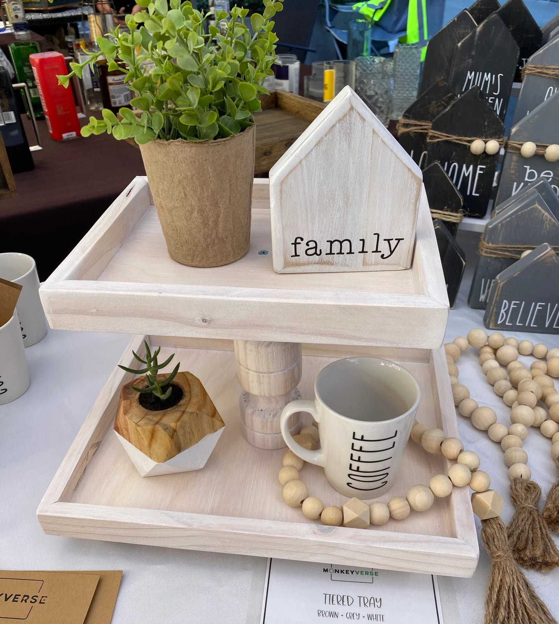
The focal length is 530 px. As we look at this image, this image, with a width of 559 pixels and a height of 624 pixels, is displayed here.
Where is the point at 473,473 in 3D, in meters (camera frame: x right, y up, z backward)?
(0.20, -0.17, -0.55)

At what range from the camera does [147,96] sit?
442mm

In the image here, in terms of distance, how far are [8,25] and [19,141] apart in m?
1.75

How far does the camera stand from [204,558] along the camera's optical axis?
540 mm

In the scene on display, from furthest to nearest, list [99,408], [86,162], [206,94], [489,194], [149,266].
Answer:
[86,162] > [489,194] > [99,408] > [149,266] > [206,94]

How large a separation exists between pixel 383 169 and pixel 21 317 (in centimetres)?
60

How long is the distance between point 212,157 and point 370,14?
7.25 ft

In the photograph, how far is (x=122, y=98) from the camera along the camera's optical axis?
1300 millimetres

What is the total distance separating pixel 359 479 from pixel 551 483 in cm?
24

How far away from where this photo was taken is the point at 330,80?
135cm

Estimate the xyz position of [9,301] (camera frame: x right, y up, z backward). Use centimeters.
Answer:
(-36, 1, -70)

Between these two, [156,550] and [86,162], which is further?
[86,162]

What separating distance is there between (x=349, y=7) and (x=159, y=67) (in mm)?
2330

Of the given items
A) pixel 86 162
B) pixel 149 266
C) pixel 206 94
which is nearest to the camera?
pixel 206 94

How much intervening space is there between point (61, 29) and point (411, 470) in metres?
3.50

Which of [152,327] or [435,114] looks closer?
[152,327]

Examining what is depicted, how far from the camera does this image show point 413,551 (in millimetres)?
474

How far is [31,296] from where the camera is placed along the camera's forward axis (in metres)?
0.78

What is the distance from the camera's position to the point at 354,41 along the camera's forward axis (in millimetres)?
1772

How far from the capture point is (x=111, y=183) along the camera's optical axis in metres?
1.07

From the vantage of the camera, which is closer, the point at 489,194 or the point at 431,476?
the point at 431,476

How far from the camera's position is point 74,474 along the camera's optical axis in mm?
565

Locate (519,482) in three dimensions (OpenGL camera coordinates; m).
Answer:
(0.26, -0.19, -0.58)
